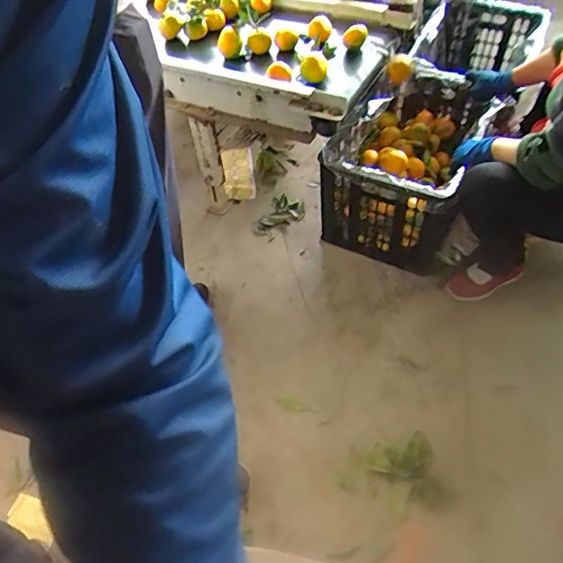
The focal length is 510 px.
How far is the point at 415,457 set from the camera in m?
1.166

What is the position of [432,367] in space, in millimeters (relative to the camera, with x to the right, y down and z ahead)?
(380, 216, 1280)

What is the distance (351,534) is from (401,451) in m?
0.220

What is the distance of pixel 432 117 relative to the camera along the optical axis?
5.306ft

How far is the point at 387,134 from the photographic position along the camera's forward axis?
1615mm

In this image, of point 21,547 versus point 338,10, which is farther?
point 338,10

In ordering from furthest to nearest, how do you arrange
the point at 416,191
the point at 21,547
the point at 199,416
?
the point at 416,191 > the point at 21,547 > the point at 199,416

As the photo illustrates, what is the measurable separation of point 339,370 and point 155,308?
111.2 cm

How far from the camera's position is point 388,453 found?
1.170 m

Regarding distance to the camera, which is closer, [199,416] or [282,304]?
[199,416]

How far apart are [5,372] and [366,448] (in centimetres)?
105.6

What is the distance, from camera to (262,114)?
1.336 meters

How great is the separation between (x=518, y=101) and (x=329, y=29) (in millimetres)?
602

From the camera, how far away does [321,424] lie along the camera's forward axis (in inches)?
48.38

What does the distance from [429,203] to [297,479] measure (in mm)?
723

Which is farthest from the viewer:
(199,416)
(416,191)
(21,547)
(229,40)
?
(229,40)

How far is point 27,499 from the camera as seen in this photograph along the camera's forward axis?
3.841 feet

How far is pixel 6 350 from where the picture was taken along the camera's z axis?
8.79 inches

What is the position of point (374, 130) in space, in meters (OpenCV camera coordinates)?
(0.288, -0.470, 1.585)

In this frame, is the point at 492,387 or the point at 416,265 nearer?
the point at 492,387

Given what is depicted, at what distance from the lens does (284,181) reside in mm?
1811

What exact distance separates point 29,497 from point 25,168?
4.046ft

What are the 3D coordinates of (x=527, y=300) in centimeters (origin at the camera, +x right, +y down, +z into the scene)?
(67.1, 5.3, 139.3)
